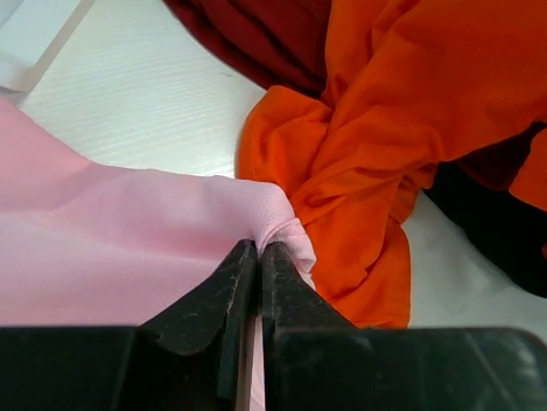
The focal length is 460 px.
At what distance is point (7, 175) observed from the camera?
0.257 meters

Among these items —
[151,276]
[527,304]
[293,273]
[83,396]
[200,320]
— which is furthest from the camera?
[527,304]

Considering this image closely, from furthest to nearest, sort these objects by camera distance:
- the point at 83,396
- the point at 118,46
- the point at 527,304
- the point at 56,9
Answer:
the point at 527,304, the point at 118,46, the point at 56,9, the point at 83,396

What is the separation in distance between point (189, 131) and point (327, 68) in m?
0.121

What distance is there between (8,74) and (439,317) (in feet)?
1.147

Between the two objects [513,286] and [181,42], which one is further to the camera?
[513,286]

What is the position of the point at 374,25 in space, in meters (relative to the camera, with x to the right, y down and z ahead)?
(0.083, -0.146, 0.367)

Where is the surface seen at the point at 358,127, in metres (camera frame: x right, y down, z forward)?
(0.062, -0.057, 0.332)

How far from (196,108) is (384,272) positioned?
18.6cm

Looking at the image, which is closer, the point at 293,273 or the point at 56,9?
the point at 293,273

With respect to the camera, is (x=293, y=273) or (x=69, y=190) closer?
(x=293, y=273)

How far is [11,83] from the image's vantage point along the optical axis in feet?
0.896

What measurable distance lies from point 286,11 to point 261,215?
274 mm

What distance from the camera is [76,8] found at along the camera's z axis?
312 millimetres

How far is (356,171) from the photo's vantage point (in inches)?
12.90

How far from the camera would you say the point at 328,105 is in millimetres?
357

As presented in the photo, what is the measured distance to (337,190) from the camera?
0.329 m

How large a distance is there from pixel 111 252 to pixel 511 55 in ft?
0.903

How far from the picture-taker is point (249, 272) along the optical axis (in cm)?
11.5

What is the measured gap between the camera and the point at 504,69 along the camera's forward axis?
0.978 feet

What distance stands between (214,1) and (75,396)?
36.8 centimetres

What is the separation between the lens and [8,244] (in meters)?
0.239

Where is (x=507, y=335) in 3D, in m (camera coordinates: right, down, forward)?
(0.018, 0.010, 0.034)
